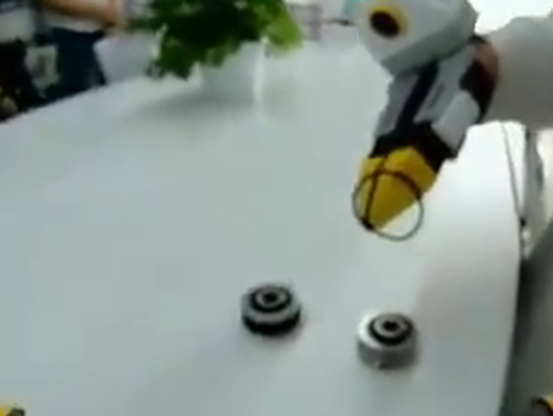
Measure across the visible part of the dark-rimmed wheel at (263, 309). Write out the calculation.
Physical size ~ 4.1 cm
Edges: (241, 309), (300, 309)
Apparent size = 300 - 241 = 59 px
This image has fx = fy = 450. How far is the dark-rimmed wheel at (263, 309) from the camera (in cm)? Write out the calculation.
Distance from the camera = focal length * physical size / apparent size = 450 * 4.1 / 59 = 31.3 cm
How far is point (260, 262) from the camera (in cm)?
39.1
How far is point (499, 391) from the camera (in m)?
0.24
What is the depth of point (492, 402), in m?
0.23
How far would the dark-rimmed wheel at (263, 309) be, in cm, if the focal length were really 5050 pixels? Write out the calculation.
Distance from the camera = focal length * physical size / apparent size = 5050 * 4.1 / 59 = 350.9 cm
